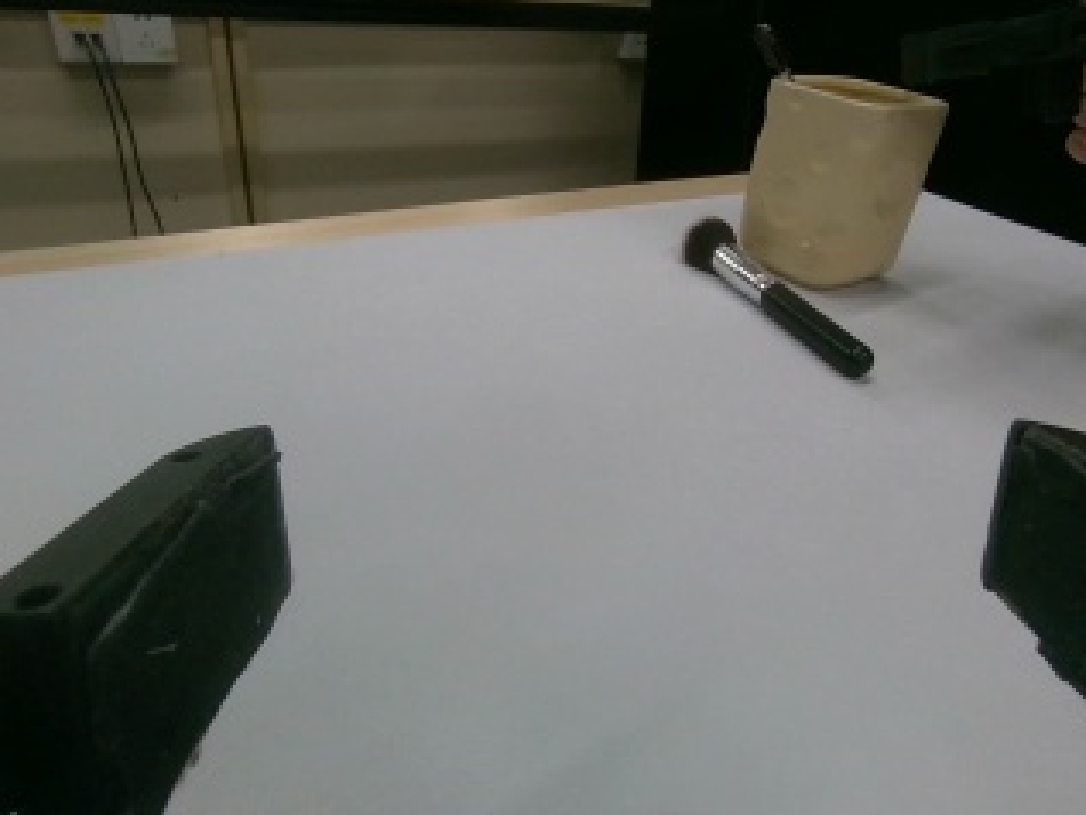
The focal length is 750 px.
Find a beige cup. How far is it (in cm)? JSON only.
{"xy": [851, 128], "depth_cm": 39.7}
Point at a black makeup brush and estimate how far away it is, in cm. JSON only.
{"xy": [710, 244], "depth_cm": 45.3}
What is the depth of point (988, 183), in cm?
94.5
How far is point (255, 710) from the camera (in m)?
0.183
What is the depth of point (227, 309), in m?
0.358
